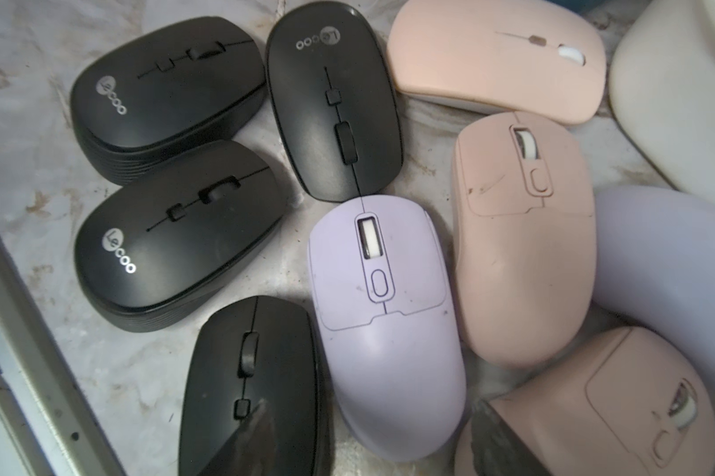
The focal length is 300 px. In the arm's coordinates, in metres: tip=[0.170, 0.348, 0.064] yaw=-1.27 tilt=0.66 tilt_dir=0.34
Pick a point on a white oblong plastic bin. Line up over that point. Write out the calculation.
White oblong plastic bin: at (709, 58)
Spot straight below the gripper: (377, 403)
Offset right in the image ≈ 0.126 m
Offset up in the image ≈ 0.119 m
Image right, in the arm's axes = (cos(yaw), sin(yaw)) = (cos(-1.27), sin(-1.27)) = (0.296, -0.955)
Image up, in the arm's axes = (-sin(yaw), cos(yaw)) = (0.955, 0.296)
Move = offset right × image right + offset up × image up = 0.126 × (0.296, -0.955) + 0.119 × (0.955, 0.296) = (0.151, -0.085) m
Goal = tip + move = (0.170, 0.348) + (0.151, -0.085) = (0.321, 0.263) m
Length of the move = √(0.151² + (-0.085)²) = 0.173 m
Lined up before the move (within 0.02 m)? 0.173 ≥ 0.02, so no
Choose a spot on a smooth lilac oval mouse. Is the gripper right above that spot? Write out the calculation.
Smooth lilac oval mouse: at (381, 290)
Spot straight below the gripper: (377, 403)
Offset right in the image ≈ 0.002 m
Offset up in the image ≈ 0.039 m
Image right, in the arm's axes = (cos(yaw), sin(yaw)) = (cos(-1.27), sin(-1.27)) = (0.296, -0.955)
Image up, in the arm's axes = (-sin(yaw), cos(yaw)) = (0.955, 0.296)
Move = offset right × image right + offset up × image up = 0.002 × (0.296, -0.955) + 0.039 × (0.955, 0.296) = (0.038, 0.010) m
Goal = tip + move = (0.170, 0.348) + (0.038, 0.010) = (0.208, 0.358) m
Length of the move = √(0.038² + 0.010²) = 0.039 m
Lined up (within 0.02 m)? 0.039 ≥ 0.02, so no
